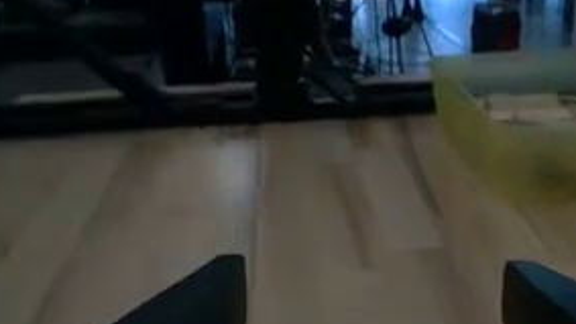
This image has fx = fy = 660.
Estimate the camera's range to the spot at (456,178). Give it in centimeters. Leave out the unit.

58.1

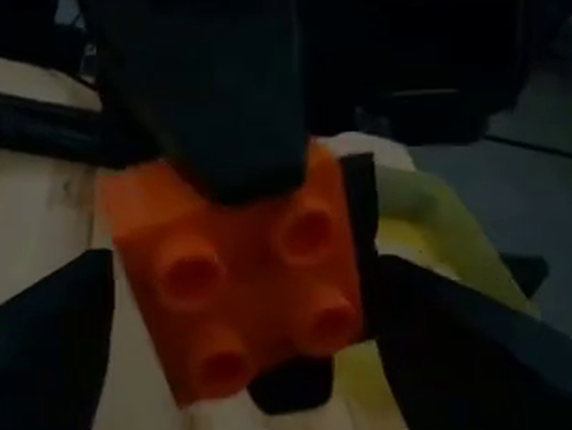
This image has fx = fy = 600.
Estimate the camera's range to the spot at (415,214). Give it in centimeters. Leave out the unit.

71.7

